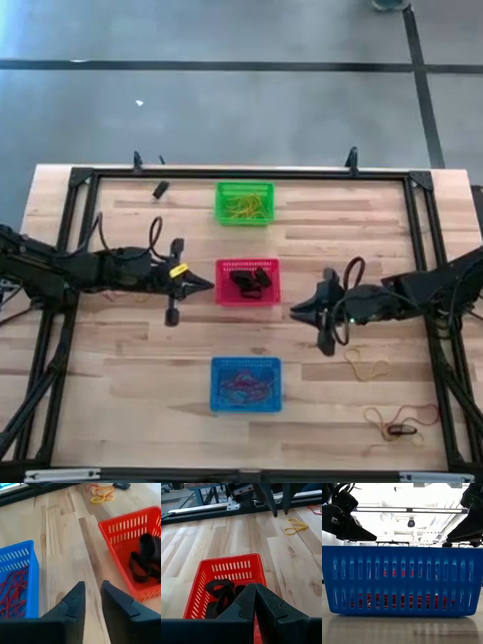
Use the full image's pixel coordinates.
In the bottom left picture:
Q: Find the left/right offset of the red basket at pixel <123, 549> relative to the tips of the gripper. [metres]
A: 0.072m right
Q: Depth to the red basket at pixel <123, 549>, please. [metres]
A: approx. 0.286m
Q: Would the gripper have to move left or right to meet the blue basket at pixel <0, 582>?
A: left
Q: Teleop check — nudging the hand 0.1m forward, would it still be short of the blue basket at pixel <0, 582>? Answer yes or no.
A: yes
